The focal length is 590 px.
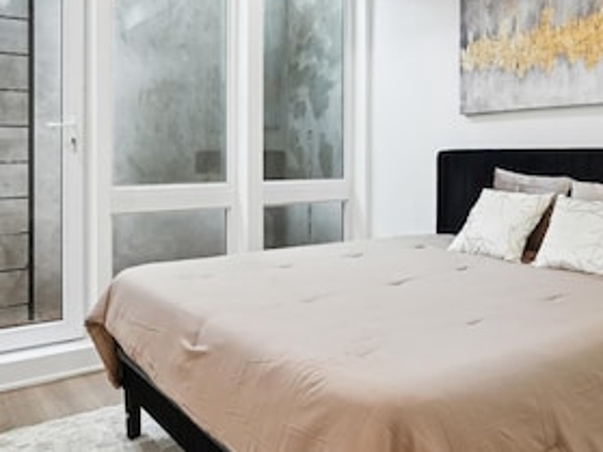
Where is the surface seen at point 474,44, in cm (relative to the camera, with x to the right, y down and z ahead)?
(100, -107, 338)

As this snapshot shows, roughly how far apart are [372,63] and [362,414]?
3.36m

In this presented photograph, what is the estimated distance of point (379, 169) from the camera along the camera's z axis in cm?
419

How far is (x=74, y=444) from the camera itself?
232 centimetres

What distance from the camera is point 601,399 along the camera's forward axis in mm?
1532

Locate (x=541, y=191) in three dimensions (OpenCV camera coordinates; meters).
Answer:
(1.15, -0.19, 2.92)

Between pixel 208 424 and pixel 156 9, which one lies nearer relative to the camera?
pixel 208 424

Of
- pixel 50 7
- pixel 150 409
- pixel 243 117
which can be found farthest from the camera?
pixel 243 117

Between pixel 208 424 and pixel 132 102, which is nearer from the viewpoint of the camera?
pixel 208 424

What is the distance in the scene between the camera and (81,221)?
10.3 ft

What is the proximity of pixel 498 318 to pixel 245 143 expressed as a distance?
2265mm

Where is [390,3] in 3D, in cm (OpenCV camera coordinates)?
(61, -157, 398)

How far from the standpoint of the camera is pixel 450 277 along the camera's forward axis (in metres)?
2.30

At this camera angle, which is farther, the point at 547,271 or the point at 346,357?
the point at 547,271

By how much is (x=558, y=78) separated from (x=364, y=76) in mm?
1484

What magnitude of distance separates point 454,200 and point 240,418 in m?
2.34

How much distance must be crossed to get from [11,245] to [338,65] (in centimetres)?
254

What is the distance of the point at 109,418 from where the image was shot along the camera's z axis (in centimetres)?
256

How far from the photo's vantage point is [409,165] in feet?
13.0

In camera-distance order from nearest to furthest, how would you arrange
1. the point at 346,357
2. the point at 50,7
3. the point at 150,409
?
the point at 346,357
the point at 150,409
the point at 50,7

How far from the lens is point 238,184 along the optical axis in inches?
147

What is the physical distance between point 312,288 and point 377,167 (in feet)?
7.49

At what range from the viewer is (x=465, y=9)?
11.2ft
